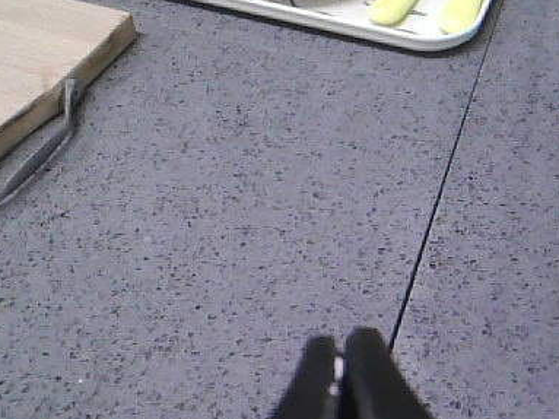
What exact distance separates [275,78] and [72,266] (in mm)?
161

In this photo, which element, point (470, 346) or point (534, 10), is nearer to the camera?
point (470, 346)

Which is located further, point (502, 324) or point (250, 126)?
point (250, 126)

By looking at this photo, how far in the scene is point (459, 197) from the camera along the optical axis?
342mm

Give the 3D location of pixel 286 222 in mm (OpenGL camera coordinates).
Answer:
(3, -6, -337)

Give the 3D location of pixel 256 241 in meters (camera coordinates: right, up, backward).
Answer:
(-0.011, -0.015, -0.331)

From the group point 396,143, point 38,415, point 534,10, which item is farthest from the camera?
point 534,10

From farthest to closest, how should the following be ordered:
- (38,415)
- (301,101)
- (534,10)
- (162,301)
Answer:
(534,10) → (301,101) → (162,301) → (38,415)

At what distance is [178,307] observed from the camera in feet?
1.01

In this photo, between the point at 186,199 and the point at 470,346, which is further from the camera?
the point at 186,199

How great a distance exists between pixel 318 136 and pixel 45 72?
15.3 cm

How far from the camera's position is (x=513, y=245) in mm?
320

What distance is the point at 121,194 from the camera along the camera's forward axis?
14.03 inches

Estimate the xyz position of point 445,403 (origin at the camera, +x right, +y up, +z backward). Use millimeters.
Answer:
(63, -73, -270)

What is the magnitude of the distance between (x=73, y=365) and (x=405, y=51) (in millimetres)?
260

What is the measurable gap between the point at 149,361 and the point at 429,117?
0.20m

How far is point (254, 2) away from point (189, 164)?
136 millimetres

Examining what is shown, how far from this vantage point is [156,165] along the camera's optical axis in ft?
1.21

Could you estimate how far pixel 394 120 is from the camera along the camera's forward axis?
0.38m

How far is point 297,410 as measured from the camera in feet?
0.29

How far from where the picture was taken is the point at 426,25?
44.1 cm

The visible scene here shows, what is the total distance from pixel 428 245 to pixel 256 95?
5.55 inches

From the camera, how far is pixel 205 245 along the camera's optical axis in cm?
33.1
